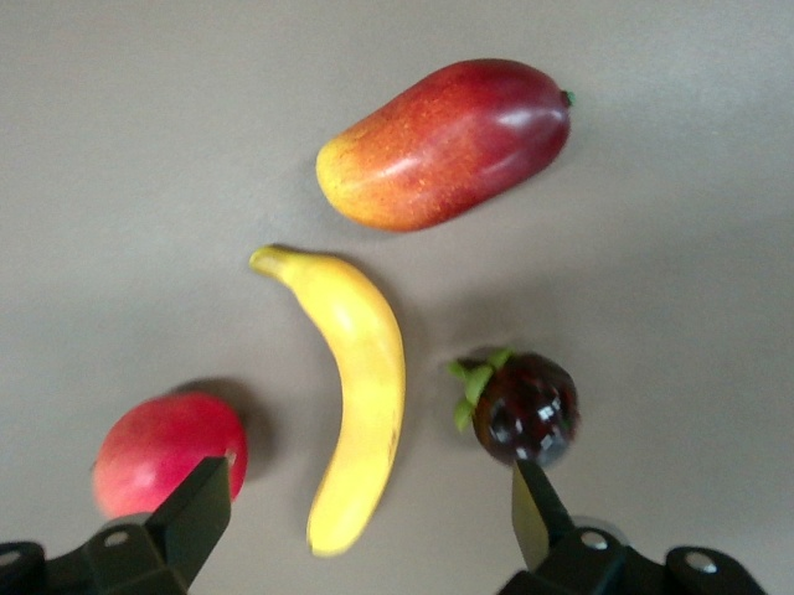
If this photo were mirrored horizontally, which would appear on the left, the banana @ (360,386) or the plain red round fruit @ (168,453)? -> The banana.
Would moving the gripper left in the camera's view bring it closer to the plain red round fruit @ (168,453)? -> Yes.
